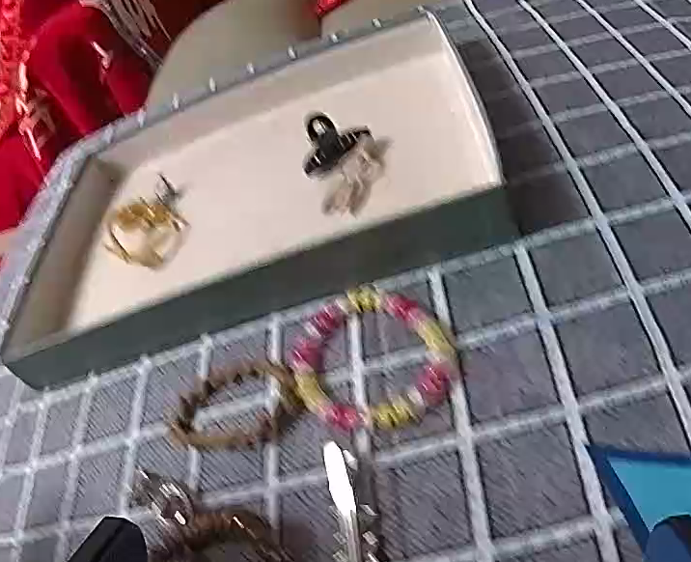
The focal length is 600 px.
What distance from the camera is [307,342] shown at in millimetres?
256

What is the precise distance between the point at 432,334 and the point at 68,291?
0.267 m

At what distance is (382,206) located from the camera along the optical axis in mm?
304

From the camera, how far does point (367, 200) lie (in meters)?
0.312

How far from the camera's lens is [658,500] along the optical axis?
0.161 meters

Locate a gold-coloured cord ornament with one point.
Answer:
[146, 237]

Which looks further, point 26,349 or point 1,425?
point 1,425

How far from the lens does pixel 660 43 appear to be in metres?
0.326

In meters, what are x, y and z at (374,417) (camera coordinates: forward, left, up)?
(0.220, -0.011, -0.051)

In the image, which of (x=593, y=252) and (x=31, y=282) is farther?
(x=31, y=282)

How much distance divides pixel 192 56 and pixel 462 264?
2.239ft

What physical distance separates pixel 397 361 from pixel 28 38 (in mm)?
1065

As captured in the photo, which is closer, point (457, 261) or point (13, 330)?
point (457, 261)

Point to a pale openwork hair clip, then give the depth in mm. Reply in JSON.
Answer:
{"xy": [350, 185], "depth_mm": 320}

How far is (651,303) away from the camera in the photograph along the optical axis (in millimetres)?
209

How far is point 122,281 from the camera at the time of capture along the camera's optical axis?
0.356 meters

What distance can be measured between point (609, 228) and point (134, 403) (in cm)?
24.2

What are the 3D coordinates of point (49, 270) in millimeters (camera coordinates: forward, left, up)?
(370, 202, 12)

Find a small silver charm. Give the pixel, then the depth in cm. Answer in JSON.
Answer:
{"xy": [167, 193], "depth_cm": 39.0}

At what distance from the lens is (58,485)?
26.9 centimetres
